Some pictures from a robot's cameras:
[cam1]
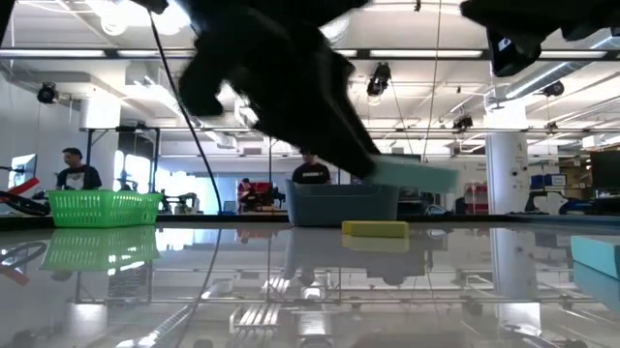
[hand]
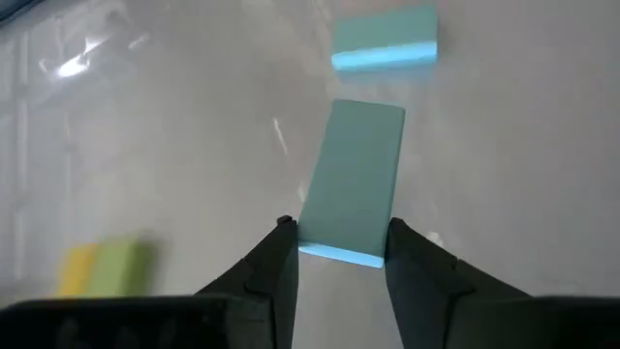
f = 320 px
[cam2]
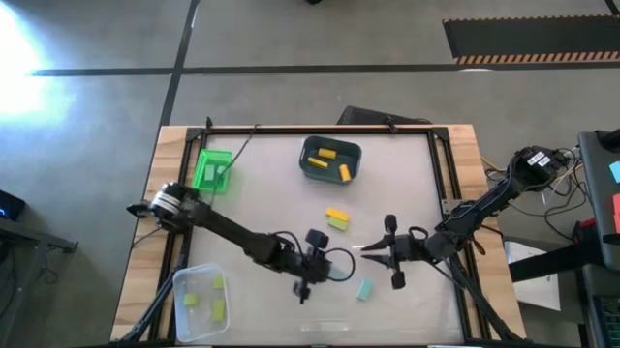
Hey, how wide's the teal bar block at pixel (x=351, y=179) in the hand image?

29 millimeters

